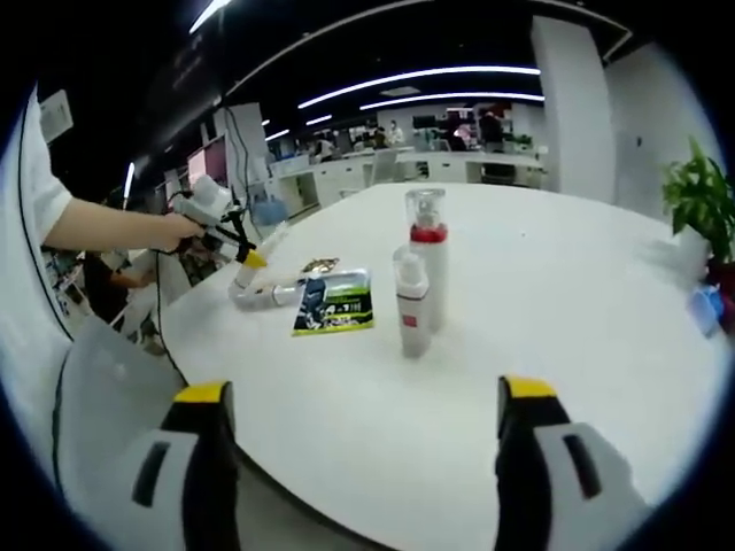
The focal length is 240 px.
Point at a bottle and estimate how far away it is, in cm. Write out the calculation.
Position in the image: (411, 281)
Opposite edges: (397, 303), (428, 300)
Size in the image = √((428 - 397)² + (303 - 300)²) = 31 px
Real size ≈ 3.0 cm
Distance from the camera = focal length × real size / size in the image = 240 × 3.0 / 31 = 23.2 cm
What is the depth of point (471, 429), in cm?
16.7
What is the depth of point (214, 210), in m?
0.327
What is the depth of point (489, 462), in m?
0.134
